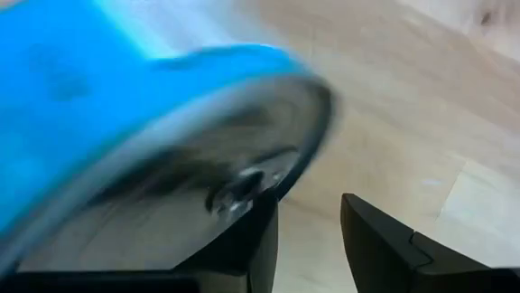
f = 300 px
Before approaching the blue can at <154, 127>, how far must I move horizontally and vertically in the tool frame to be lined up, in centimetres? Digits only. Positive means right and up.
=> -5.9, 2.9
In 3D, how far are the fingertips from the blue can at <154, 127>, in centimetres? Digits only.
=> 6.7
